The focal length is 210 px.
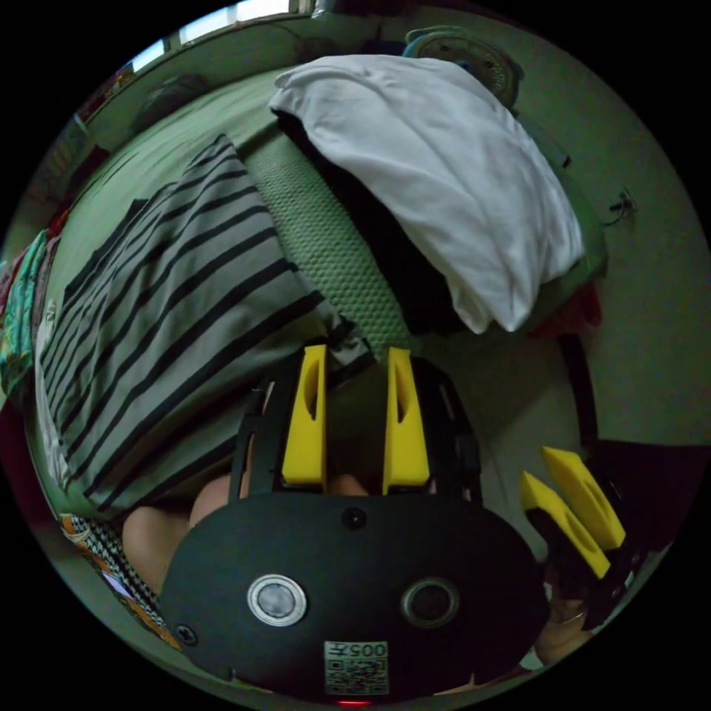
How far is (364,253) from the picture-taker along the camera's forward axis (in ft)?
0.70

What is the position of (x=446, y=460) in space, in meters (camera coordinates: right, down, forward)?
(0.033, 0.036, 0.068)

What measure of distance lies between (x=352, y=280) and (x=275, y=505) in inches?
8.07

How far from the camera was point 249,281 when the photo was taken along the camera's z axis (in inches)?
6.83

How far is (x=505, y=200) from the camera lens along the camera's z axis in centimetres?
6.9

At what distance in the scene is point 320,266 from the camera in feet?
0.68

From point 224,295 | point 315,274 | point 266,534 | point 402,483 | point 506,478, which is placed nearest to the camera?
point 266,534

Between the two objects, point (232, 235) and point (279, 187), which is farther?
point (279, 187)

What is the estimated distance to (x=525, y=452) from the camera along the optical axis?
88.4 centimetres

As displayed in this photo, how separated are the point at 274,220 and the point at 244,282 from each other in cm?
10.7

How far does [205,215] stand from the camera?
0.17 meters

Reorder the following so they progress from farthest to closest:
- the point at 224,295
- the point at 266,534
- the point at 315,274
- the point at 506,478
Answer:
1. the point at 506,478
2. the point at 315,274
3. the point at 224,295
4. the point at 266,534

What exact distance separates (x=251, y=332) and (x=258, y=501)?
15.4 centimetres

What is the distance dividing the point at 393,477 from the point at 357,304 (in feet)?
0.57

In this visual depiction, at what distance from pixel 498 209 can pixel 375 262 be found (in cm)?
15.2

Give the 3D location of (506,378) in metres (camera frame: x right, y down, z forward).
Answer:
(0.752, 0.084, 0.898)

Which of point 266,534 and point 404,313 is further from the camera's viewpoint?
point 404,313

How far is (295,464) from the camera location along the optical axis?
0.07 metres

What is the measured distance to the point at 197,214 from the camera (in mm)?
170

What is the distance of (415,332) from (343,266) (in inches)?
4.10

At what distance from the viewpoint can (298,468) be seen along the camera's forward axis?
0.07 m

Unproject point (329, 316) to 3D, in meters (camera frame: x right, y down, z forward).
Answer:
(-0.028, -0.044, 0.197)

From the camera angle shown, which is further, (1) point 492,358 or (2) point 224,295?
(1) point 492,358
